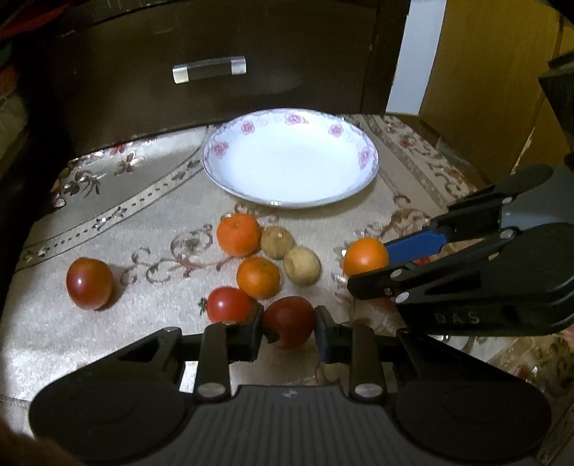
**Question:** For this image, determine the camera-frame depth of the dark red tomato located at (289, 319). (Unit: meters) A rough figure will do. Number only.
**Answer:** 0.14

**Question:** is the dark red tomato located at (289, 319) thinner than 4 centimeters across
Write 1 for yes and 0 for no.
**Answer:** 1

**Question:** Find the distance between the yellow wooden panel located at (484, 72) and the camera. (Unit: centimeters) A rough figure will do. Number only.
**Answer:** 48

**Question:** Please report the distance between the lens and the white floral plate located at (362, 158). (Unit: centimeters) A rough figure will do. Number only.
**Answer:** 27

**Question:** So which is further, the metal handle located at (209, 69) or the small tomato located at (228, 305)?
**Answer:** metal handle

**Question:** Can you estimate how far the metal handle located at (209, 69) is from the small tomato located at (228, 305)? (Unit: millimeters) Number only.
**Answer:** 271

